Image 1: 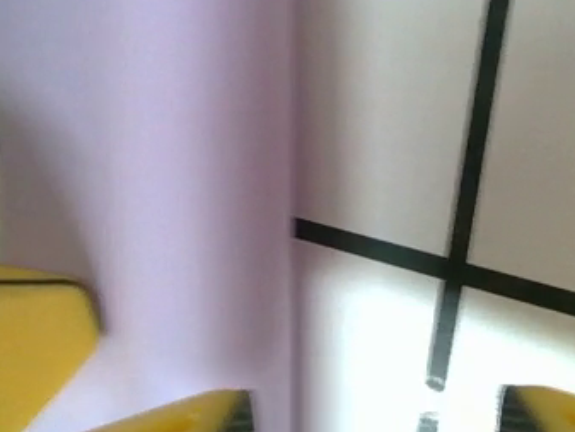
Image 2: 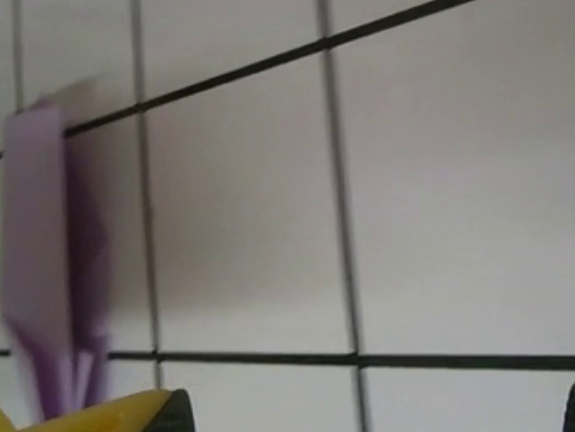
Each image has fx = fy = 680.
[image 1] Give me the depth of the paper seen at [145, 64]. roughly 137 millimeters
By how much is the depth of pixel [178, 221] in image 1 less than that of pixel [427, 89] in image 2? 48 millimeters
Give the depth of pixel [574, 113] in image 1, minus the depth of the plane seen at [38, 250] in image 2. -240 millimeters
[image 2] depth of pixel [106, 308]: roughly 299 millimeters
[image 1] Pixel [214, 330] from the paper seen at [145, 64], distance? roughly 56 millimeters
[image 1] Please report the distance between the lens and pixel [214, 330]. roughly 142 millimeters
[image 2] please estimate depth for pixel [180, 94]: roughly 267 millimeters
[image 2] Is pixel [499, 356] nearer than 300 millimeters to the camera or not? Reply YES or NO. YES
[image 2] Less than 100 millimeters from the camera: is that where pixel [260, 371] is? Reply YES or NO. NO
